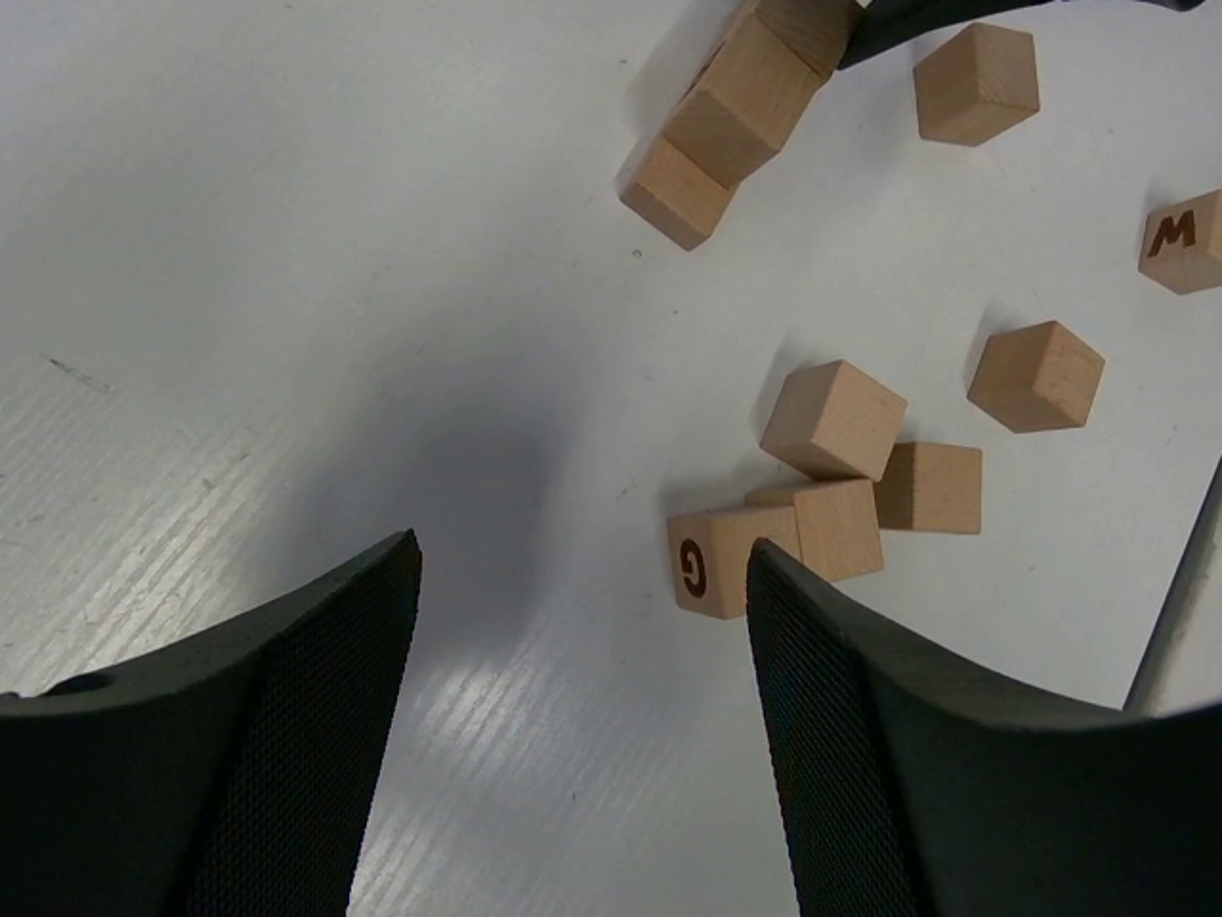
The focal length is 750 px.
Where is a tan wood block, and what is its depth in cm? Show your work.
Location: (930, 488)
Edges: (926, 530), (930, 444)
Apparent span = √((930 − 926)² + (530 − 444)²) = 86 px
Real span ≈ 2.8 cm
Distance from the camera = focal length × real span ÷ apparent span = 750 × 2.8 ÷ 86 = 24.4 cm
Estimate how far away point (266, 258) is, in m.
0.203
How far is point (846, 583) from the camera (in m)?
0.266
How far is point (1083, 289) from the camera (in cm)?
31.9
